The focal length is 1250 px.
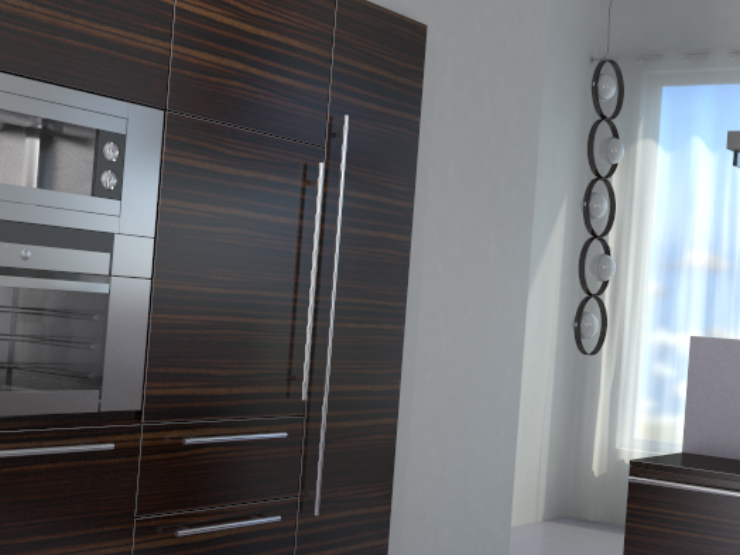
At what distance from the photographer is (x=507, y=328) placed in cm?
595

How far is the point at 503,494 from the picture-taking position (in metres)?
6.00

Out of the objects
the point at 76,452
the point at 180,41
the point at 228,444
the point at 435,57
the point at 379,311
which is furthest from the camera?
the point at 435,57

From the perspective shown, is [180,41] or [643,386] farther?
[643,386]

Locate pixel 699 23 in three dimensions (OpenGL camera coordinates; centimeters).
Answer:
(213, 165, -796)

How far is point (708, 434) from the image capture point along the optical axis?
4.64 meters

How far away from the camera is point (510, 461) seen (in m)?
6.03

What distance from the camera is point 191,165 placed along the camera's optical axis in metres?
4.17

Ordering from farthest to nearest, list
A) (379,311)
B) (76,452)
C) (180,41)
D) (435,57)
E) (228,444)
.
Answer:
(435,57) > (379,311) > (228,444) > (180,41) > (76,452)

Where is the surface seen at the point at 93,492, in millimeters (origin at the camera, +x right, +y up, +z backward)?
(-838, -656, -3909)

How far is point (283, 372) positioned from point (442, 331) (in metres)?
1.13

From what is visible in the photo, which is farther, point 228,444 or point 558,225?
point 558,225

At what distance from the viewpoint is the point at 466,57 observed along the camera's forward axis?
18.2ft

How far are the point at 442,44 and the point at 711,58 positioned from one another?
10.0ft

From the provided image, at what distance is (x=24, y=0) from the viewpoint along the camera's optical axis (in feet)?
11.9

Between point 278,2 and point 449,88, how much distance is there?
120 cm

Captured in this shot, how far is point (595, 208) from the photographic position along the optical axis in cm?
697

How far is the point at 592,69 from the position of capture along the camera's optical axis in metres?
8.36

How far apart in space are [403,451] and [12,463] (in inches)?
79.5

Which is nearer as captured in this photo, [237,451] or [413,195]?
[237,451]

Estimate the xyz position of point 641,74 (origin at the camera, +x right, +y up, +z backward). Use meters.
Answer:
(1.78, 1.34, -8.12)

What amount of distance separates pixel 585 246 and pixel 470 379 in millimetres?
1629

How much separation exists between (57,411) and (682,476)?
6.72ft
